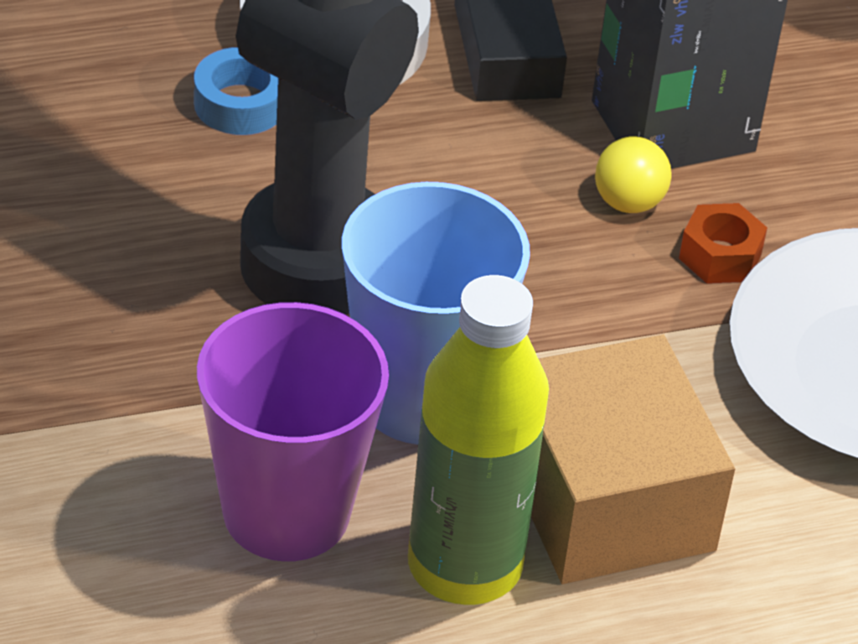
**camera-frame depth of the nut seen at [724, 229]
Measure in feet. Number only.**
4.6

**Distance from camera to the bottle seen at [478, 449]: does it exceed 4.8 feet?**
Nope

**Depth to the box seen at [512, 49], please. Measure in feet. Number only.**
4.7

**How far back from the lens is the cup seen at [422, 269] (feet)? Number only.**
4.2

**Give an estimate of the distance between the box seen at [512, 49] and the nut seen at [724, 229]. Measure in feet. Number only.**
0.5

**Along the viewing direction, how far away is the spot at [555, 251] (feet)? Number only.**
4.5

